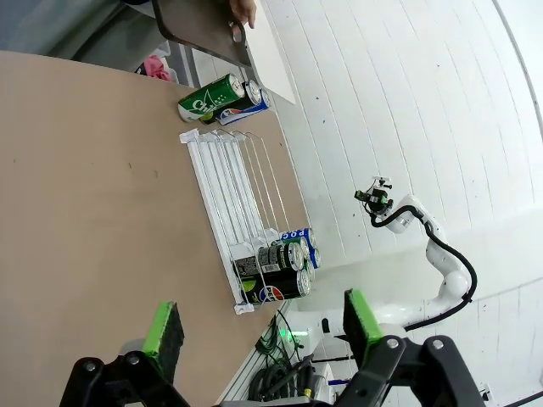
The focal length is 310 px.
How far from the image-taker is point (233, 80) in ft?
1.719

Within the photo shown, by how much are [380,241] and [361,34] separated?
3.864 feet

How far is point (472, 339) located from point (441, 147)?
1.262 meters

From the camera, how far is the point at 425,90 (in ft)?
4.643

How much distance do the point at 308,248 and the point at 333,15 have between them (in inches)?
57.22

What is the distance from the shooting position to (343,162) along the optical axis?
166.3 centimetres

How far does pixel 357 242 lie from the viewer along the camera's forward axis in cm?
173.5

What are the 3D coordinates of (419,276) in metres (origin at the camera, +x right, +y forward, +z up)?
(0.898, 1.681, -0.417)

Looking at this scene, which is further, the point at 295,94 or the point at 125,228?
the point at 295,94

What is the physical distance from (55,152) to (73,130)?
4.5cm

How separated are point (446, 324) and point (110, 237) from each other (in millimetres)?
1961

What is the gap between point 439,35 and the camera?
1306 millimetres

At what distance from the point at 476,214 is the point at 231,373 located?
1.562 m

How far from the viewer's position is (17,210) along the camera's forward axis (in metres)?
0.245

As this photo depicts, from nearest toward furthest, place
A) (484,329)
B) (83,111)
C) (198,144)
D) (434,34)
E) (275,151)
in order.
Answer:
(83,111), (198,144), (275,151), (434,34), (484,329)

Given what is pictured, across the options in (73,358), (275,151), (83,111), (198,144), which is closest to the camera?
(73,358)

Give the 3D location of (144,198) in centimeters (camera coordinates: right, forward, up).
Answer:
(-19.2, 44.0, 1.4)

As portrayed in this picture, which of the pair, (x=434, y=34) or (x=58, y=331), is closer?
(x=58, y=331)

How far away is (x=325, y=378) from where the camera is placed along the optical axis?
1277mm

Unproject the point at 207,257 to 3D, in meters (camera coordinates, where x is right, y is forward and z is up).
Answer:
(-0.118, 0.559, -0.092)

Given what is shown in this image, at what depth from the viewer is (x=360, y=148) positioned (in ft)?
5.295

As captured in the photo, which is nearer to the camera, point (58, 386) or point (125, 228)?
point (58, 386)

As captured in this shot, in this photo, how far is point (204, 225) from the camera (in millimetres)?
573
